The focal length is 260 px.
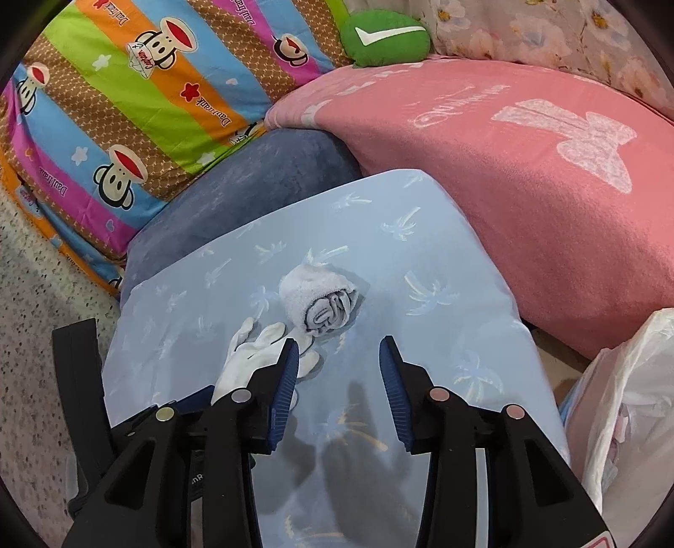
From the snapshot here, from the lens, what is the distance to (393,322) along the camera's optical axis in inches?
8.05

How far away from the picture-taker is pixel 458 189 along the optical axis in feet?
1.025

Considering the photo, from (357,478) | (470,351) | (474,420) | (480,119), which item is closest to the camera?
(474,420)

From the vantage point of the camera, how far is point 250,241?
1.160ft

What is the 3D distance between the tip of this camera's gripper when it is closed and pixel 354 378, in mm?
69

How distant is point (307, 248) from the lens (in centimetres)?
29.6

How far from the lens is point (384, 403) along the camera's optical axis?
6.61 inches

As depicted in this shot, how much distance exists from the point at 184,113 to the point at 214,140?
6.11 inches

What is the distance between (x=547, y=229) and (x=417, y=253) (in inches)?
6.34

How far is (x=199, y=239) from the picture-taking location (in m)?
0.521

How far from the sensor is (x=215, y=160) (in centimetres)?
77.6

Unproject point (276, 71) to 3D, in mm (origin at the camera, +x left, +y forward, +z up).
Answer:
(220, 675, 749)

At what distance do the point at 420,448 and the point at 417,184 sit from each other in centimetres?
30.1

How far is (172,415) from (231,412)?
2.1 centimetres

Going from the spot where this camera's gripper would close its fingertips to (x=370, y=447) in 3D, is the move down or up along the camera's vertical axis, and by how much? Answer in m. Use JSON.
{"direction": "down", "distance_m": 0.075}

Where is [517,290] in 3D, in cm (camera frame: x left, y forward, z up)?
(-25.4, 30.9, -1.0)

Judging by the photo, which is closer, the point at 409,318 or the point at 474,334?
the point at 474,334

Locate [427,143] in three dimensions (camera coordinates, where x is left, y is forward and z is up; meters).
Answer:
(-0.123, 0.310, 0.195)

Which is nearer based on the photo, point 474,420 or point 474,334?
point 474,420

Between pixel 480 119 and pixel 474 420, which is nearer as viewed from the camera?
pixel 474 420

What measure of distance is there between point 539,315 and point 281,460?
35.9 cm

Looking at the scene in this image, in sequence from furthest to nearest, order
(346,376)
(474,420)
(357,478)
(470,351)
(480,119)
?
(480,119)
(346,376)
(470,351)
(357,478)
(474,420)

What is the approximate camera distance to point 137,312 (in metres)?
0.400

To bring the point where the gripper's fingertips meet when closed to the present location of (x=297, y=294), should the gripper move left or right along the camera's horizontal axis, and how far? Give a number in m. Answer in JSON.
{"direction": "left", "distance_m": 0.033}

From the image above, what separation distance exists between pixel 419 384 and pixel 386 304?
5.21 inches

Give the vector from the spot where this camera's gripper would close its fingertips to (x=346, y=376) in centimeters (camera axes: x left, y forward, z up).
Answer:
(-0.4, 6.2, -3.4)

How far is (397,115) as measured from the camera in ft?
1.161
